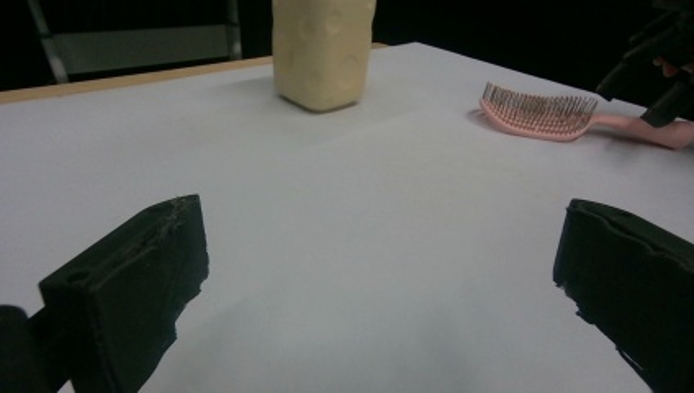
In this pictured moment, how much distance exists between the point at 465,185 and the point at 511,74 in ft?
1.282

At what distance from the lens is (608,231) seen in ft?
0.246

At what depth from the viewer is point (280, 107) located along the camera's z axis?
0.378 metres

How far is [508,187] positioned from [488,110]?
137mm

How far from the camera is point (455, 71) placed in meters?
0.565

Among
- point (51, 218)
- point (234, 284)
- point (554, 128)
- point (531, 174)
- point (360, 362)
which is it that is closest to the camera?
point (360, 362)

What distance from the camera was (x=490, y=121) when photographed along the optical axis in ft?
1.322

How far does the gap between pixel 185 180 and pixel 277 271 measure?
0.358ft

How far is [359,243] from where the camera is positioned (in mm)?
218

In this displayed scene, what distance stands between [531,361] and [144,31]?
1.800 m

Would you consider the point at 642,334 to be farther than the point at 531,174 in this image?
No

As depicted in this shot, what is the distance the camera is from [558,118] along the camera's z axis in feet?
1.275

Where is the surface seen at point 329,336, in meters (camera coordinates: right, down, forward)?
(-0.008, 0.064, 0.164)

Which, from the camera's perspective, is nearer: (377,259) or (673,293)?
(673,293)

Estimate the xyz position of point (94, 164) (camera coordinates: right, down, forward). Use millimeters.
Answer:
(-184, -24, 257)

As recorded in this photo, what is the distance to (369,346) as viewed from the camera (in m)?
0.162

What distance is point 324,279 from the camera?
0.192 metres

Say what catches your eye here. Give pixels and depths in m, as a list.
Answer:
- cup (321, 53): 0.331 m
- brush (540, 115): 0.390 m
